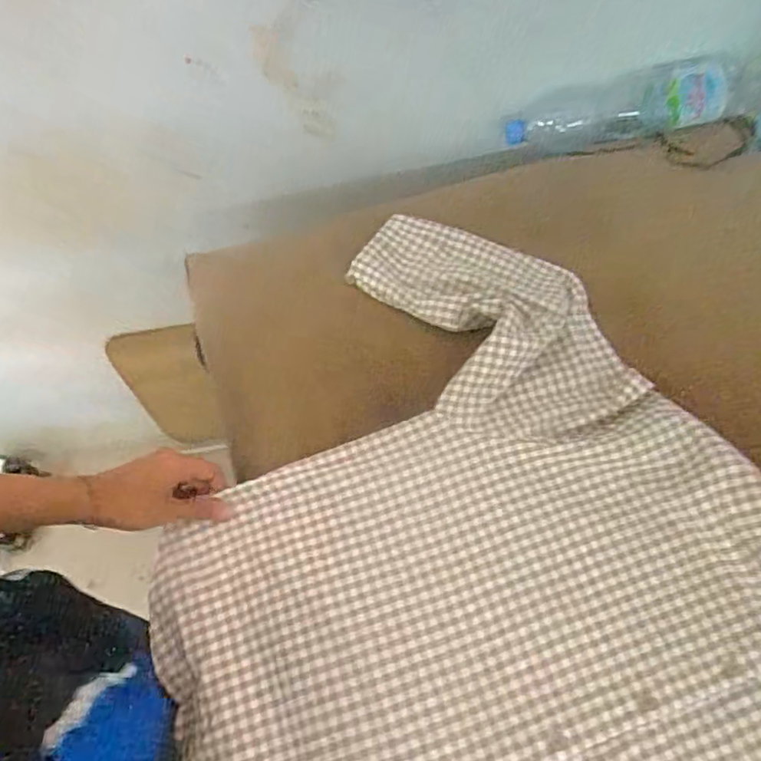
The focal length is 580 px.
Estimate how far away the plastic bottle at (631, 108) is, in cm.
86.9
